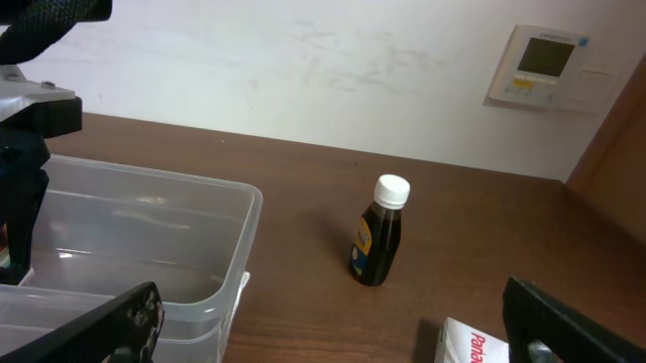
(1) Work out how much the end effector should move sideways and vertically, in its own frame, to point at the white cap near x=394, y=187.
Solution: right by 6.5cm / down by 5.6cm
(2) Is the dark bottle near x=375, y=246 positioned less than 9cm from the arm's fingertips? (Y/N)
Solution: N
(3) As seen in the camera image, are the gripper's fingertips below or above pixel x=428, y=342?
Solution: above
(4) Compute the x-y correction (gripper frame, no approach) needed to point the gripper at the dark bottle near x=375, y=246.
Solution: right by 5.2cm / down by 11.6cm
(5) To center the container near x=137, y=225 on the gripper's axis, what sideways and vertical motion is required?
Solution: left by 16.7cm / down by 8.9cm
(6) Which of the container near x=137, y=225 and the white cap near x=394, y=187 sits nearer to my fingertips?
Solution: white cap
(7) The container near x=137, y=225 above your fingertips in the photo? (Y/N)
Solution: Y
